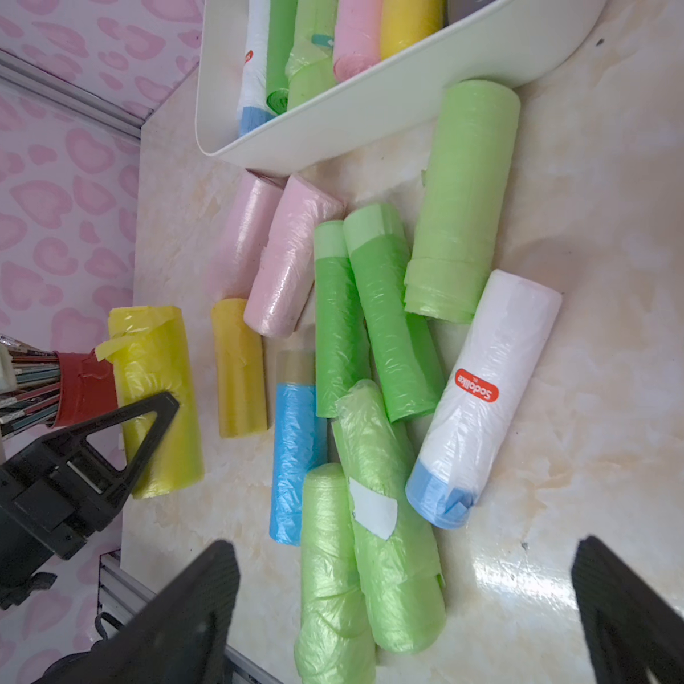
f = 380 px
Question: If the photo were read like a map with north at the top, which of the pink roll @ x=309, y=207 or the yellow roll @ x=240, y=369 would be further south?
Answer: the yellow roll

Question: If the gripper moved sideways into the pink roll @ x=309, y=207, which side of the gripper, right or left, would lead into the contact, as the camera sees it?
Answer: left

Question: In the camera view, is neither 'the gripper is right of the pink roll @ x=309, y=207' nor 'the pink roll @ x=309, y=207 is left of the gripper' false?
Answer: yes

